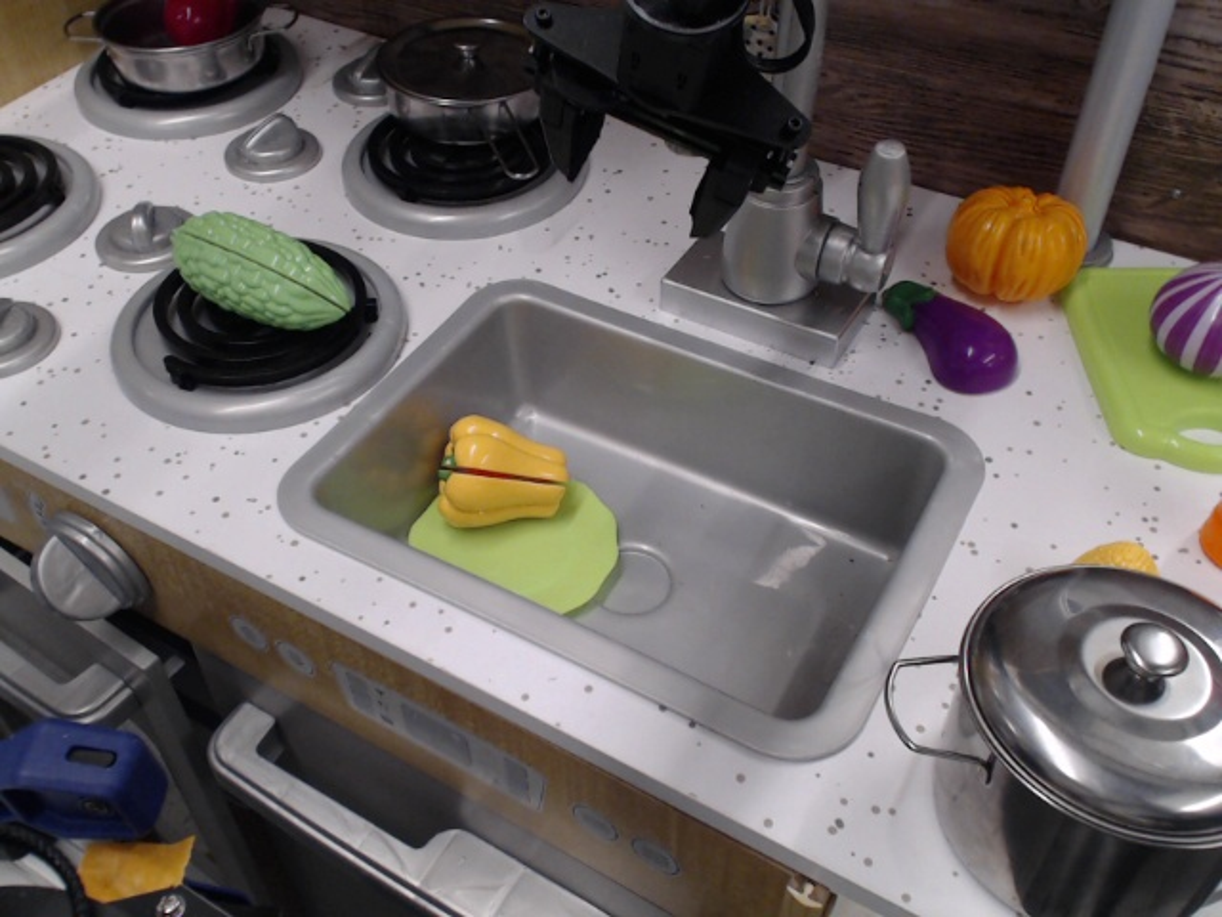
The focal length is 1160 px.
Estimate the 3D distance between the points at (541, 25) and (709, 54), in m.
0.07
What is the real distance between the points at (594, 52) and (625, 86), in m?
0.02
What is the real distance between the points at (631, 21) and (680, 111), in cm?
4.6
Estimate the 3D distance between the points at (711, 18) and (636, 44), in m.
0.03
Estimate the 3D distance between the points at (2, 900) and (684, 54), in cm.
28.5
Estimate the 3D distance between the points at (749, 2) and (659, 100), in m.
0.06
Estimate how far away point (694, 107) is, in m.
0.38
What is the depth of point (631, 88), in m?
0.39
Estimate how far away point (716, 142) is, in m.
0.41
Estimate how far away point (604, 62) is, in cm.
39.1
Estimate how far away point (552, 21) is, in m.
0.39
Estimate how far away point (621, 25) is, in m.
0.40
